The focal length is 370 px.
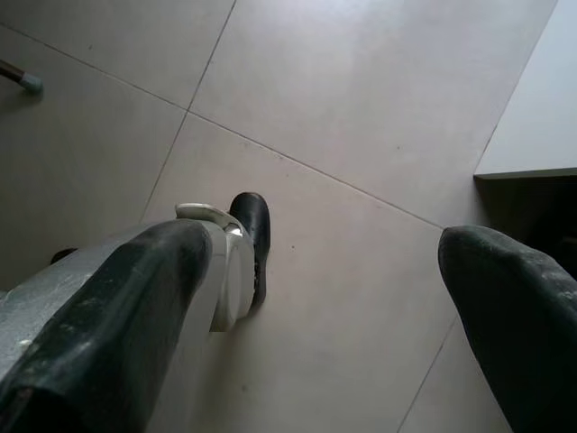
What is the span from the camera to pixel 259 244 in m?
0.591

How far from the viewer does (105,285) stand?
6.3cm

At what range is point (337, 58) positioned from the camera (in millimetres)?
620

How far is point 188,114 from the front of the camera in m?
0.629

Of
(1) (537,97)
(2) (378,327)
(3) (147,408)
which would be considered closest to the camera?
(3) (147,408)

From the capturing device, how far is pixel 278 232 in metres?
0.644

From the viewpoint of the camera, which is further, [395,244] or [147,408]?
[395,244]

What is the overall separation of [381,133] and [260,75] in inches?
9.15

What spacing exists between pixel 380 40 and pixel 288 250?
0.393 meters

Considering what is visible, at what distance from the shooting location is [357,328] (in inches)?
25.83

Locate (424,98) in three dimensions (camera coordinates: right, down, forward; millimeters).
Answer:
(233, -196, 624)

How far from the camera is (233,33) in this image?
2.025 ft

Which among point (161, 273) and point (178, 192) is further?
point (178, 192)

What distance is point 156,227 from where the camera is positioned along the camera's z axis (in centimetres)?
8.9

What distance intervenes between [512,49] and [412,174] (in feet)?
0.872

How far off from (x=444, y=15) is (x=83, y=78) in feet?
2.022

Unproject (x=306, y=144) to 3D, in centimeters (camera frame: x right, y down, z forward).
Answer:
(3.2, -11.8, 63.2)

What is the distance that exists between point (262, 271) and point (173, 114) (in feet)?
1.020

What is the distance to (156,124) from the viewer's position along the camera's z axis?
628 mm

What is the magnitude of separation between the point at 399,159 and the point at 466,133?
0.402 feet

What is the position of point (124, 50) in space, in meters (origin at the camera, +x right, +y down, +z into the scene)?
(-0.275, -0.272, 0.611)

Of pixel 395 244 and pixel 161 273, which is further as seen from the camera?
pixel 395 244

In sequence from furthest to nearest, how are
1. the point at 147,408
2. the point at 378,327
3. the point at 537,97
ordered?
the point at 378,327 > the point at 537,97 > the point at 147,408
